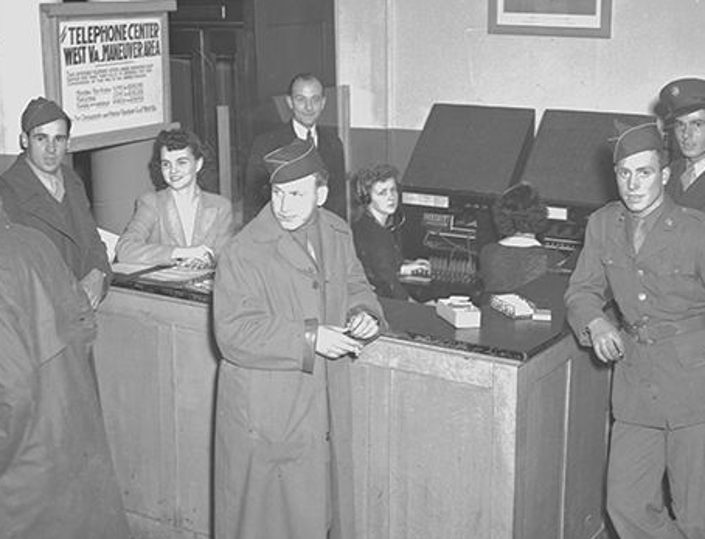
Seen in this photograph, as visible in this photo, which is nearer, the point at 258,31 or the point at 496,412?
the point at 496,412

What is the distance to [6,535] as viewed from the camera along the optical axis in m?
3.77

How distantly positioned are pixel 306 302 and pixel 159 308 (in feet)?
3.57

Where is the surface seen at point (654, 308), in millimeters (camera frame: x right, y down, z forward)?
(1137, 145, 4455)

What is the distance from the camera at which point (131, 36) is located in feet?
20.1

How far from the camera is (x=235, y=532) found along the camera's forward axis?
13.8 ft

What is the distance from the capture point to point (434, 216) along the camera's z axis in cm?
743

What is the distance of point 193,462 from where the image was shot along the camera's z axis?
5.05 meters

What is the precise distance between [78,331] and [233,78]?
380 cm

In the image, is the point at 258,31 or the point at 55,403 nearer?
the point at 55,403

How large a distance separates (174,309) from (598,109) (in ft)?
11.7

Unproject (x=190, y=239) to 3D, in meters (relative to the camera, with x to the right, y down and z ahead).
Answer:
(-0.81, -0.15, 5.86)

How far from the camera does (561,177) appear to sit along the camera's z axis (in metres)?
7.10

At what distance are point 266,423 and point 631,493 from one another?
1422 millimetres

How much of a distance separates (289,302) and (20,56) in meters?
2.32

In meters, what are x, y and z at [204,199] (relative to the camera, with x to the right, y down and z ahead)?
(-0.75, -0.35, 5.91)

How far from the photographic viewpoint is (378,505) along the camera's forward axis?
462cm

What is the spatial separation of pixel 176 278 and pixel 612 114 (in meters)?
3.37

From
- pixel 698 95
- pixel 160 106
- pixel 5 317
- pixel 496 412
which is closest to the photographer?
pixel 5 317

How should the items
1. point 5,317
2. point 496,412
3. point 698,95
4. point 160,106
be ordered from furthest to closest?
point 160,106
point 698,95
point 496,412
point 5,317

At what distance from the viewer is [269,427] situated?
4.12 meters

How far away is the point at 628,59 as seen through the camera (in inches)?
285

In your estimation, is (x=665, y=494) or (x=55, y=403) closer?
(x=55, y=403)
